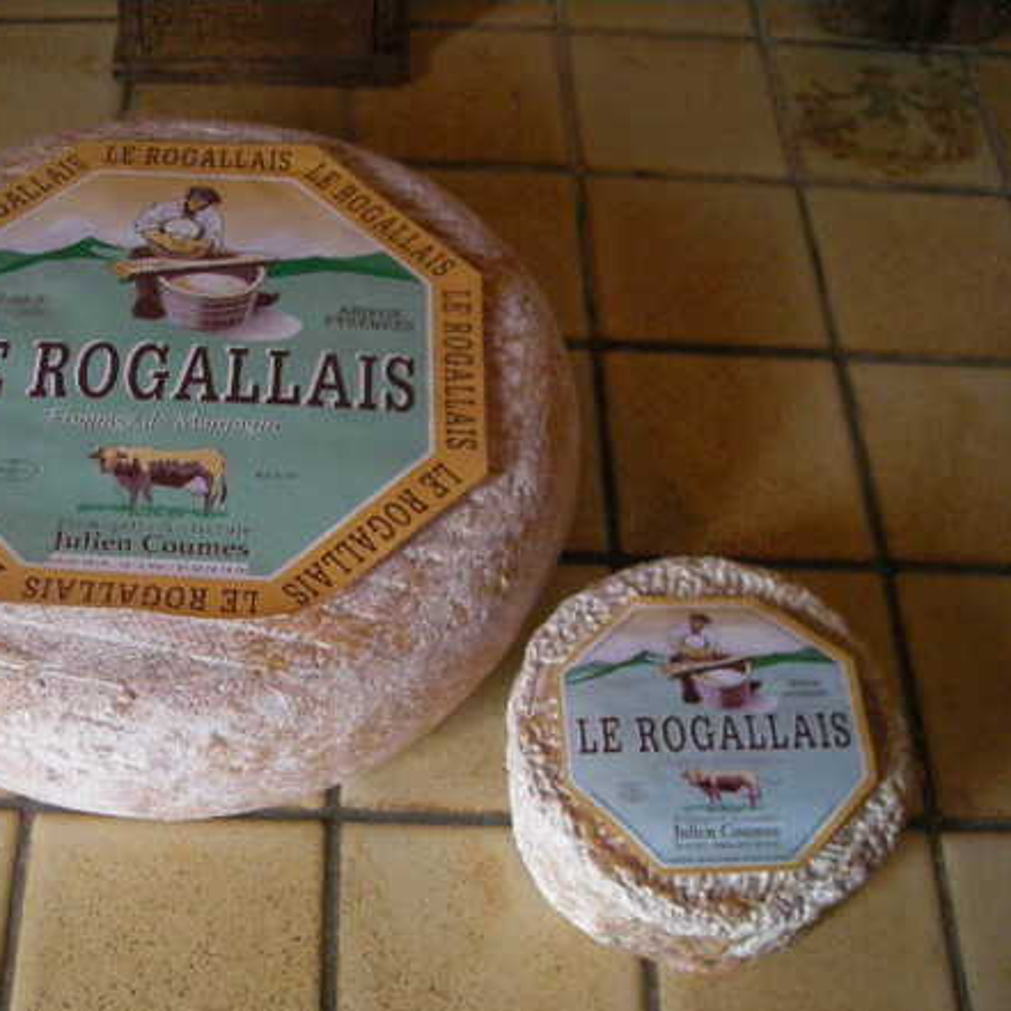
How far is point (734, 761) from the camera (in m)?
0.455
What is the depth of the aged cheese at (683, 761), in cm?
48.1
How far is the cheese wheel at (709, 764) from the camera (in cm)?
48.1
